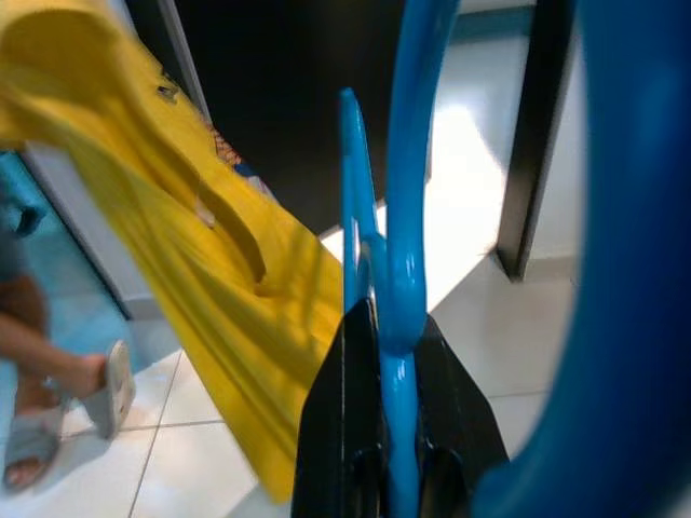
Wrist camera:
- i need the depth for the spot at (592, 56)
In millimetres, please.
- 51 millimetres
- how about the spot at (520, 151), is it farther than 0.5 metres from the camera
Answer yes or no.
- Yes
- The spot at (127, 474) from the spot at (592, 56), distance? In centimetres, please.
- 105.9 centimetres
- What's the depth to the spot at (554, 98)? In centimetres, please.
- 86.3 centimetres
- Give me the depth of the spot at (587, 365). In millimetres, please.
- 52 millimetres
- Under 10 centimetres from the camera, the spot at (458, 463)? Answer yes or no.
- Yes
